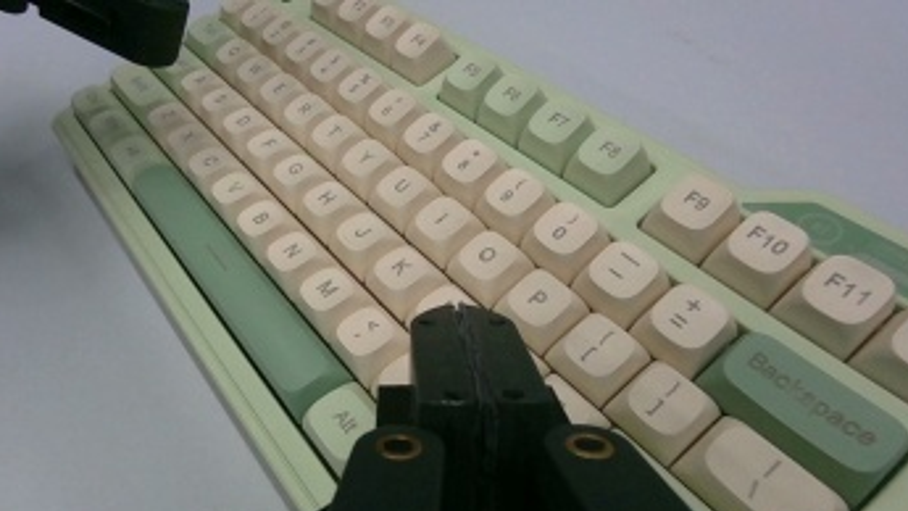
Prompt: What gripper opening do I need for the Backspace key at (804, 396)?
Response: 18 mm

Prompt: The Backspace key at (804, 396) is how far from the camera?
Response: 116 mm

Prompt: I'd like to know the distance between the Backspace key at (804, 396) and the green space bar at (211, 259).
Response: 155 mm

Prompt: Range to the green space bar at (211, 259)?
Response: 173 mm

